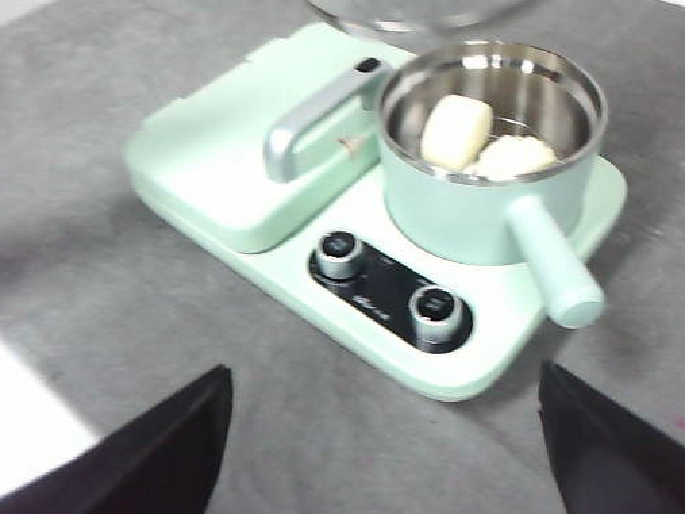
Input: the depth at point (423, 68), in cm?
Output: About 43.3 centimeters.
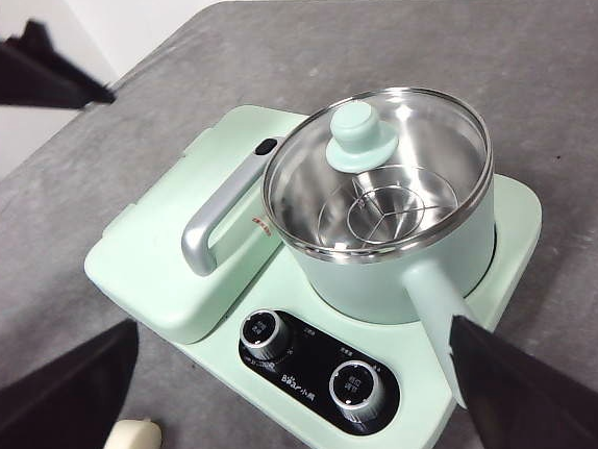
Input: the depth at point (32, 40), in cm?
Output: About 26.2 centimeters.
